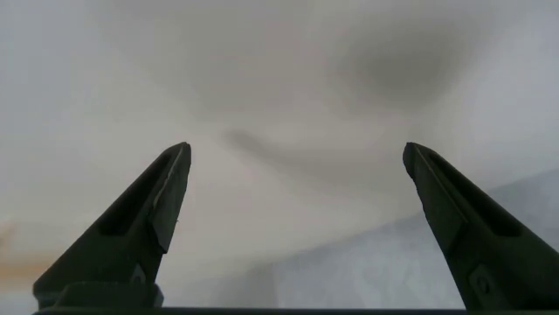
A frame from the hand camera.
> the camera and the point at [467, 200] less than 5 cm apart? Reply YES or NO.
NO.
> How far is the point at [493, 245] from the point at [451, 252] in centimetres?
Somewhere around 2 cm.
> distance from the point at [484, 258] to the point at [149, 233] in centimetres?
About 10 cm apart.
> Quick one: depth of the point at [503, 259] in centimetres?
Depth: 7 cm.
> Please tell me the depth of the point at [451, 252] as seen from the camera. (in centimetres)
It's 9 cm away.
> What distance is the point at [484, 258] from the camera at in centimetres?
Close to 8 cm.
